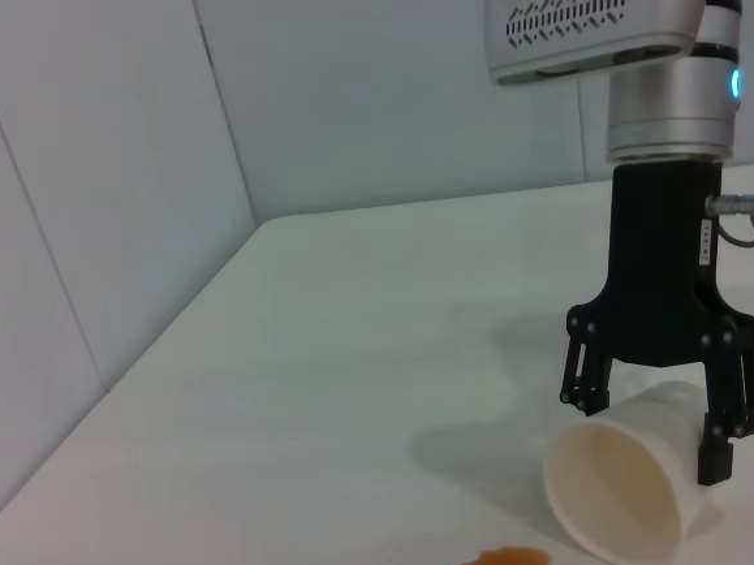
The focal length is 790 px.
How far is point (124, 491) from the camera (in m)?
0.503
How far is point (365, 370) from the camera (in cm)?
58.9
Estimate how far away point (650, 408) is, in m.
0.380
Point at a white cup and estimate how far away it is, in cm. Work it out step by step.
Position in the image: (624, 491)
Opposite edges: (544, 479), (695, 475)
Apparent size = √((695 − 544)² + (479 − 475)²) = 151 px
Actual size ≈ 7.0 cm
Depth = focal length × actual size ÷ apparent size = 790 × 7.0 ÷ 151 = 36.6 cm
